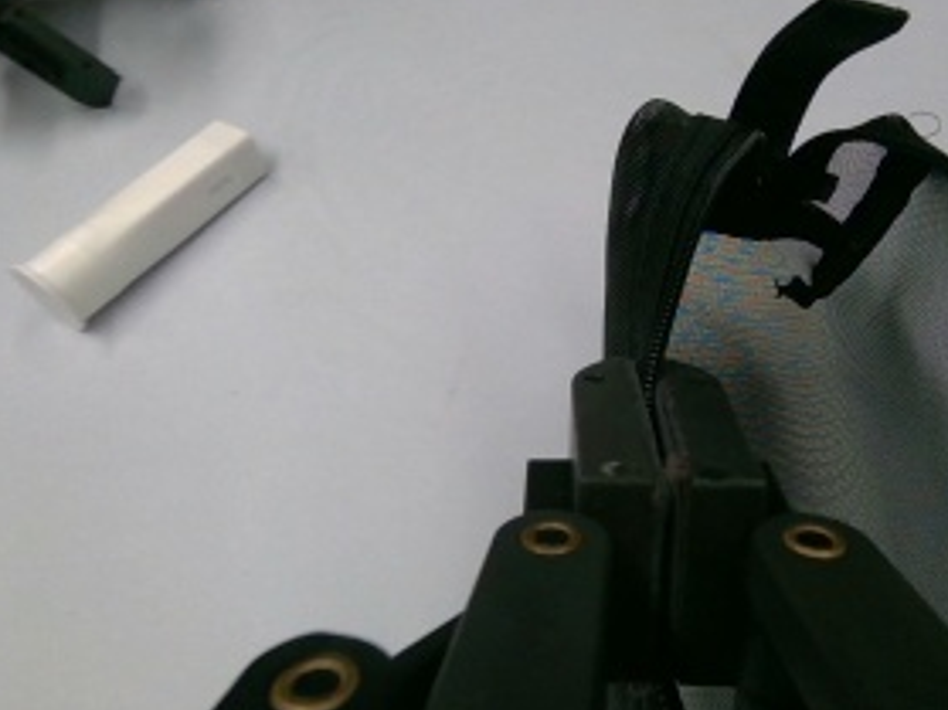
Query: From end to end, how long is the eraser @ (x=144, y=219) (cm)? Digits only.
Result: 8.8
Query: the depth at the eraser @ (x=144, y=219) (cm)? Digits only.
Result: 24.8
